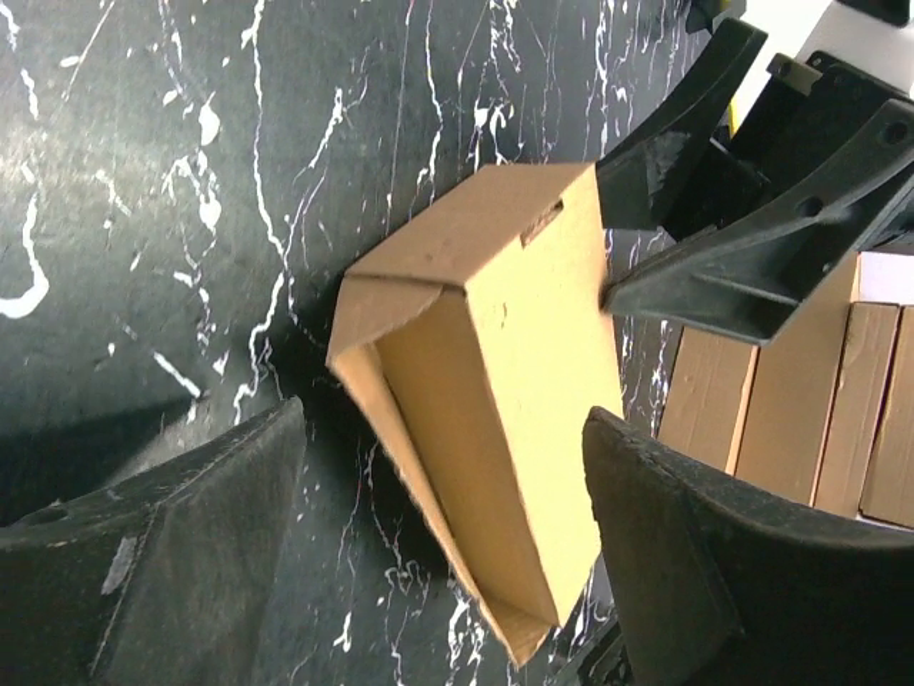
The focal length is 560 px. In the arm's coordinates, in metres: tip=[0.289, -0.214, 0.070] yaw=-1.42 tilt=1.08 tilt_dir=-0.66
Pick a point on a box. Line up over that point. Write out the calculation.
Box: at (474, 342)
Going straight down, the gripper lands at: (303, 382)
Error right in the image ≈ 0.024 m
Error up in the image ≈ 0.017 m
Image right, in the arm's axes = (cos(yaw), sin(yaw)) = (cos(-1.42), sin(-1.42)) = (0.150, -0.989)
Image up, in the arm's axes = (-sin(yaw), cos(yaw)) = (0.989, 0.150)
Move = error right · image right + error up · image up = 0.024 · (0.150, -0.989) + 0.017 · (0.989, 0.150) = (0.020, -0.021) m
New position = tip + move = (0.289, -0.214) + (0.020, -0.021) = (0.309, -0.235) m
Distance to move = √(0.020² + (-0.021)²) = 0.029 m
Lined up already (within 0.02 m)? 0.029 ≥ 0.02, so no
